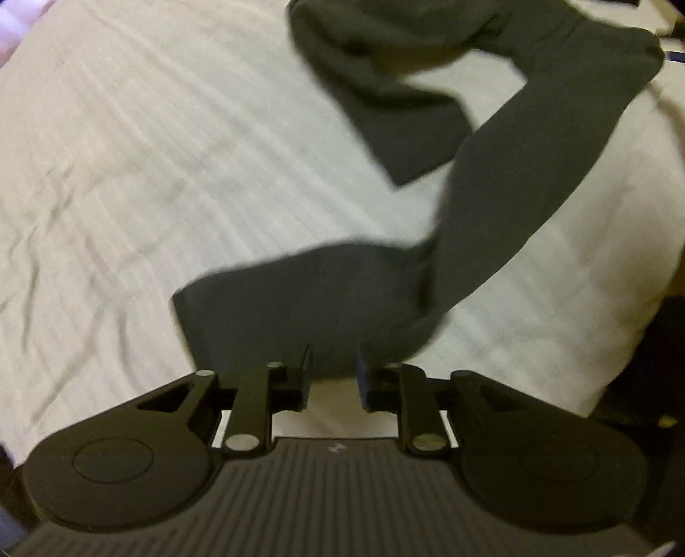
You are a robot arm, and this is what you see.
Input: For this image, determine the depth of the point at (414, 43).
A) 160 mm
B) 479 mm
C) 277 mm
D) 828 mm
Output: C
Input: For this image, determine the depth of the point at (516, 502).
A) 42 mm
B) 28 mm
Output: A
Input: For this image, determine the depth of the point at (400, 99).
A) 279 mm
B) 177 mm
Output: A
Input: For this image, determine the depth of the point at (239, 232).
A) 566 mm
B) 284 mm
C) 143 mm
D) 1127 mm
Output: B
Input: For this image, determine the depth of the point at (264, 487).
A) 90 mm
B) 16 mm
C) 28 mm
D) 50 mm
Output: D
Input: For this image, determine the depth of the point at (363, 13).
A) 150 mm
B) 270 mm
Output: B
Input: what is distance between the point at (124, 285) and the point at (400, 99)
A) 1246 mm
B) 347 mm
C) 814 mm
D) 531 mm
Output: B
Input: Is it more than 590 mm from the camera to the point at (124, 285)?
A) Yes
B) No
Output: B
